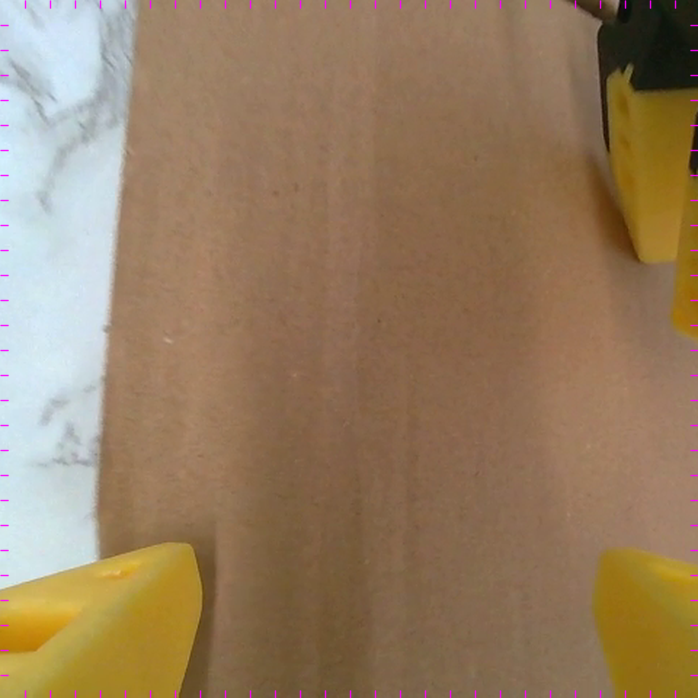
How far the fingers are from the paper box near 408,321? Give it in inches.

The paper box near 408,321 is 3.0 in away.

